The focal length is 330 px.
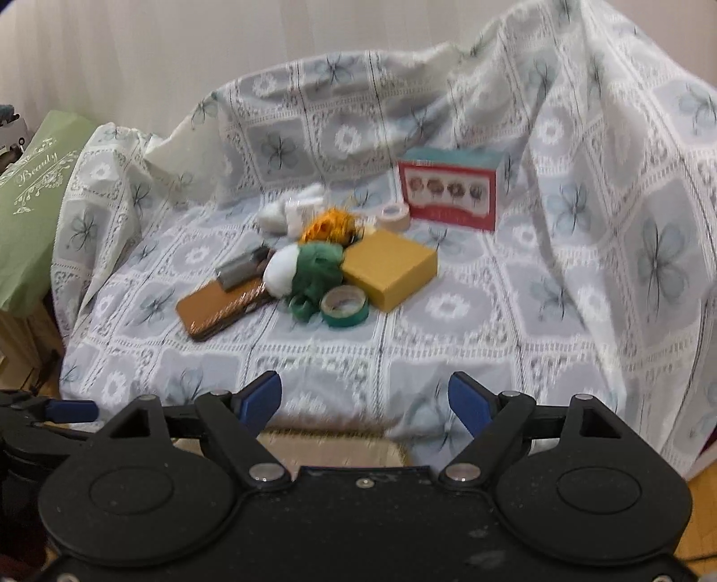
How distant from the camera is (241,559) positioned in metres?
0.035

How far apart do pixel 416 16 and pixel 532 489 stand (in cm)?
61.7

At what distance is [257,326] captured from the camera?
34.0 cm

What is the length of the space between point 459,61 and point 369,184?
266mm

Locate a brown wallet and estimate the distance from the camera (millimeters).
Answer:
[222,307], 344 millimeters

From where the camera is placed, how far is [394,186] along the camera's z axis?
0.541 m

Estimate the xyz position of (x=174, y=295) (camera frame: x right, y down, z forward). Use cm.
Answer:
(-26.0, 0.0, 40.2)

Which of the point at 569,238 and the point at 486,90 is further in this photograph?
the point at 486,90

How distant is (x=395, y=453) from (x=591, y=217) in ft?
1.056

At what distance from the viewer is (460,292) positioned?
0.345 meters

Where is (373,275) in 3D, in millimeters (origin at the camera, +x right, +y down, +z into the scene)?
(7, -19, 333)

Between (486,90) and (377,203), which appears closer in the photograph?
(486,90)

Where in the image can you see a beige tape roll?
(393, 216)

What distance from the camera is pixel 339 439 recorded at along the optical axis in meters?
0.269

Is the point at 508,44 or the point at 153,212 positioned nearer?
the point at 508,44

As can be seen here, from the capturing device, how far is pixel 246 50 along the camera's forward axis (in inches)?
18.19

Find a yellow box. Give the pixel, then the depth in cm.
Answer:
(389,269), 33.9 cm

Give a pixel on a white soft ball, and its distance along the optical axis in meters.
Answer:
[281, 271], 0.326 meters

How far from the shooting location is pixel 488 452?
6.1 cm

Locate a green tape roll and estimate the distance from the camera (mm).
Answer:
(344, 307), 340 mm

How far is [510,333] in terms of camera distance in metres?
0.282

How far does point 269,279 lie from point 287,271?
2.3 centimetres

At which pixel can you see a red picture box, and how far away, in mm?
(451, 190), 418 mm
